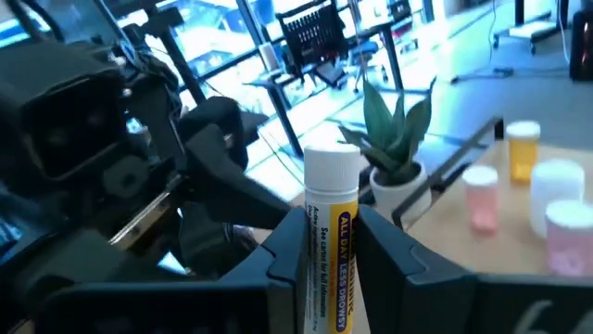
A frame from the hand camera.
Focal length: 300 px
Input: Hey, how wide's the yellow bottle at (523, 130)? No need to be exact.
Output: About 3 centimeters.
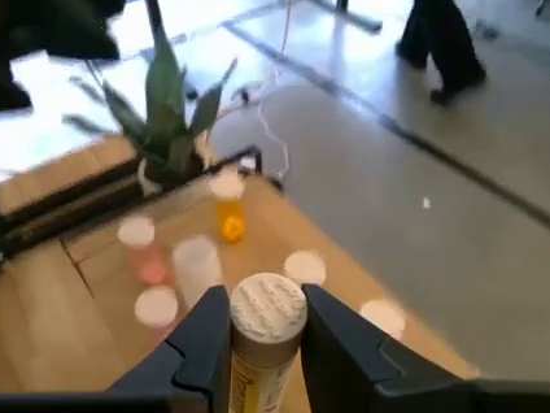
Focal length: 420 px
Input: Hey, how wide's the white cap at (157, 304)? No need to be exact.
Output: About 3 centimeters.
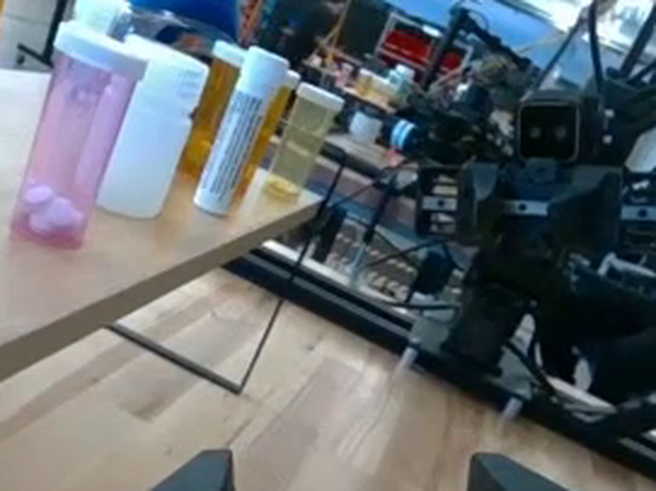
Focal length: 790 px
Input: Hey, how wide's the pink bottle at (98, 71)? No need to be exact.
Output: About 2 centimeters.
